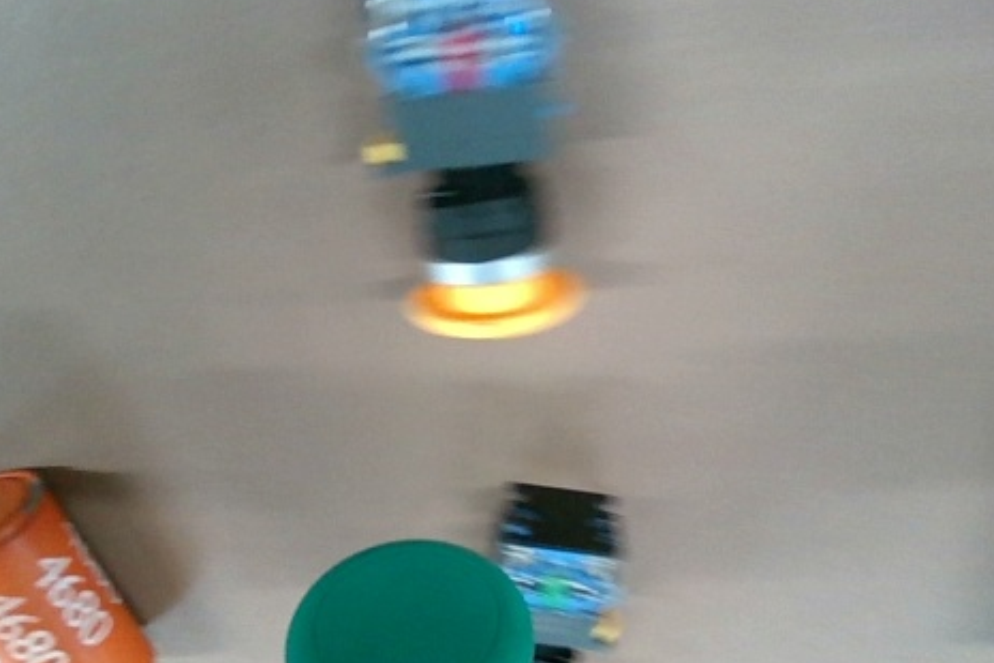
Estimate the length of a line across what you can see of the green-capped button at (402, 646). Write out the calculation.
Actual size ≈ 3.7 cm
Edges: (287, 646), (533, 646)
Apparent size = 533 − 287 = 246 px
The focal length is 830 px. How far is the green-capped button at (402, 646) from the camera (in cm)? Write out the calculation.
Distance from the camera = focal length × actual size / apparent size = 830 × 3.7 / 246 = 12.5 cm
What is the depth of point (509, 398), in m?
0.24
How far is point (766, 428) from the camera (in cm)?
23.7
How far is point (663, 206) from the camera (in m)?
0.20
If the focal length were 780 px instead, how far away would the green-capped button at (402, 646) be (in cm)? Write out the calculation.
Distance from the camera = focal length × actual size / apparent size = 780 × 3.7 / 246 = 11.7 cm
